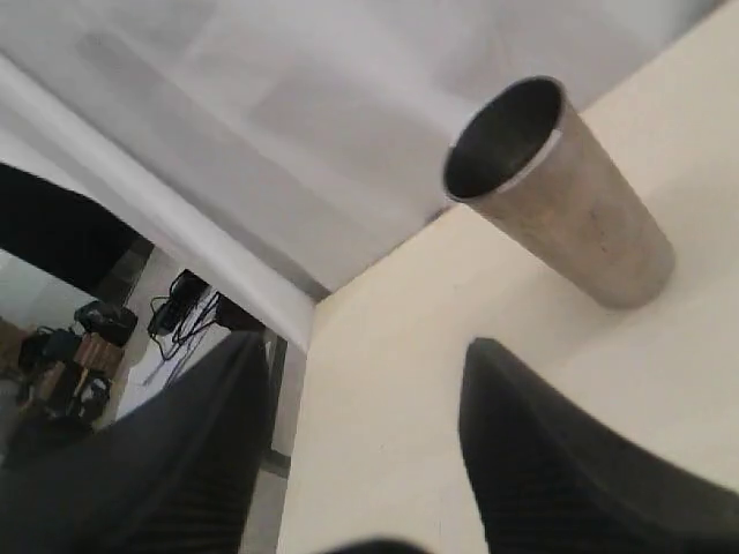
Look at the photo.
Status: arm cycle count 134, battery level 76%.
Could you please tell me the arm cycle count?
134 cycles.
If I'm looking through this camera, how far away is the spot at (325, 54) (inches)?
19.7
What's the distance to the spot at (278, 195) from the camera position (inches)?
23.4
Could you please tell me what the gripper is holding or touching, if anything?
Nothing; its jaws look empty.
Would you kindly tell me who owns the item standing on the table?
Sorry, the photo can't tell me that.
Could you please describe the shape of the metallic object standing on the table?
It is a tapered cylinder, with an open top wider than its base.
